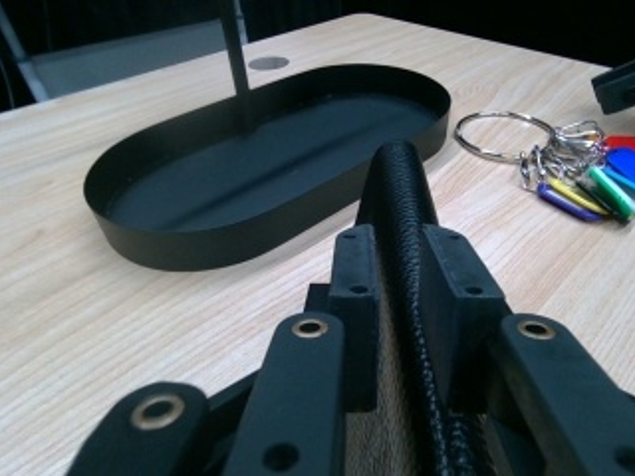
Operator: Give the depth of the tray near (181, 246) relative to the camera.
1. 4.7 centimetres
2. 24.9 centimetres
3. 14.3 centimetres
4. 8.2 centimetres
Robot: 2
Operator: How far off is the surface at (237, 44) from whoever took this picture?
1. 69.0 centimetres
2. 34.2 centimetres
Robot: 2
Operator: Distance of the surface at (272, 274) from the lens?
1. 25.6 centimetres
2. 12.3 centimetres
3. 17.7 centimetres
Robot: 1
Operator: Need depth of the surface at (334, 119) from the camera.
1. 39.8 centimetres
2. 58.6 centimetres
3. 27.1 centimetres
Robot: 1
